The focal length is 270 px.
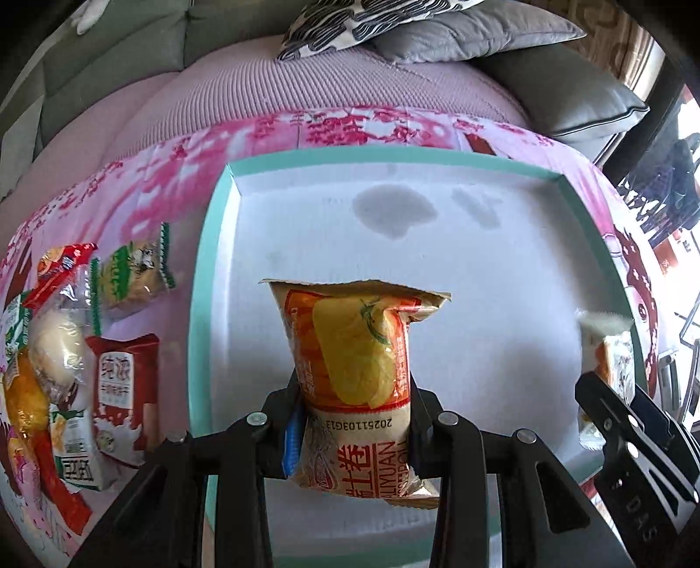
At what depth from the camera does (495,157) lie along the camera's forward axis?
16.7 centimetres

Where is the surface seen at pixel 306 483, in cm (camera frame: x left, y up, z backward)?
(1.7, -7.1, -8.6)

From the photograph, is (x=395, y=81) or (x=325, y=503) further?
(x=395, y=81)

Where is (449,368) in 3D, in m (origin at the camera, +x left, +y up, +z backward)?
(-0.054, -0.036, -0.134)

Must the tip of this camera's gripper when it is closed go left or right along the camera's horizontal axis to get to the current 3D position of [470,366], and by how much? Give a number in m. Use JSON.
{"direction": "right", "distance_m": 0.067}

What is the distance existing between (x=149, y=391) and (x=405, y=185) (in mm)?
216

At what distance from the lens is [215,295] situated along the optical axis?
0.13 m

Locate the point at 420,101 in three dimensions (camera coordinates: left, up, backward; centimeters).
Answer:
(-8.8, 24.4, -25.4)

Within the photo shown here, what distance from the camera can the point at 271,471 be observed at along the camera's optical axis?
6.5 cm

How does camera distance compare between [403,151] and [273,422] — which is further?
[403,151]

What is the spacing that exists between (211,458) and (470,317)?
144mm

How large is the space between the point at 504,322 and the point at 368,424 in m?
0.12

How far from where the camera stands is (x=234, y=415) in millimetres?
121

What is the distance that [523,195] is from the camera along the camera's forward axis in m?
0.19

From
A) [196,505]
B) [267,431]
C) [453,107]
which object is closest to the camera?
[196,505]

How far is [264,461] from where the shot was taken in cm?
6.6

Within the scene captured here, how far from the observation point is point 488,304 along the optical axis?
149 millimetres

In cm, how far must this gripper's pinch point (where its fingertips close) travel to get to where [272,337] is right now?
4.3

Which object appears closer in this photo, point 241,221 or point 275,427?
point 275,427

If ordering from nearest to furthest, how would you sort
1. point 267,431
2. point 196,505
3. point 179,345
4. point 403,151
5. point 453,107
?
point 196,505, point 267,431, point 179,345, point 403,151, point 453,107

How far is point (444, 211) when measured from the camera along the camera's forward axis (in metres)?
0.17

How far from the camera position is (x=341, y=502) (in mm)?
107

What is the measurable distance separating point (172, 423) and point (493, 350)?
0.19 metres

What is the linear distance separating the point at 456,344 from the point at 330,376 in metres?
0.09

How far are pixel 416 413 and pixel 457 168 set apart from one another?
17.7 cm

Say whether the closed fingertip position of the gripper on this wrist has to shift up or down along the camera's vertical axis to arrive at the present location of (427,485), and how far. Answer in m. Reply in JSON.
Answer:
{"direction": "down", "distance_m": 0.033}

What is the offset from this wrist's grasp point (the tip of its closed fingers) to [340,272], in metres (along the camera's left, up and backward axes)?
(0.004, 0.051, -0.022)
